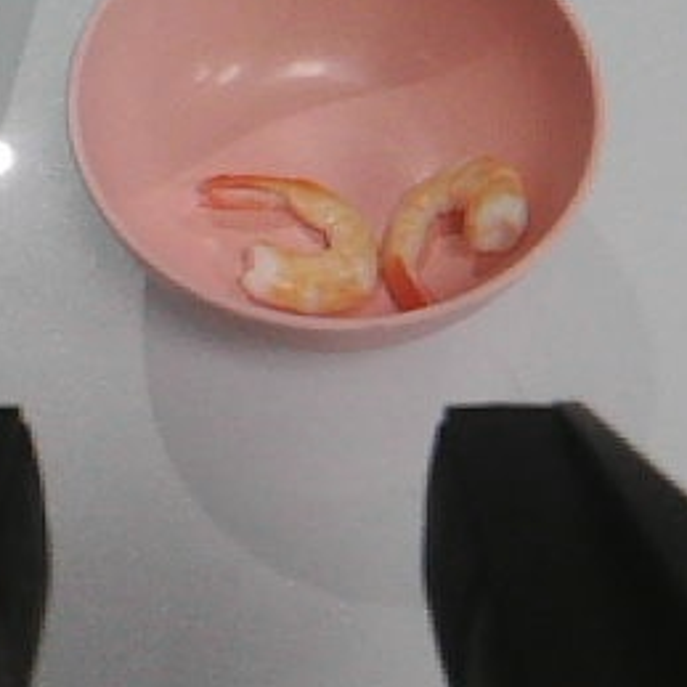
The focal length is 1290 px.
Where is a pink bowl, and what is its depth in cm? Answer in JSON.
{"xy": [346, 38], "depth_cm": 37.9}
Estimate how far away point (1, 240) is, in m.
0.370
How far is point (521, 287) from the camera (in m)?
0.356
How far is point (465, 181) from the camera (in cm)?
35.0
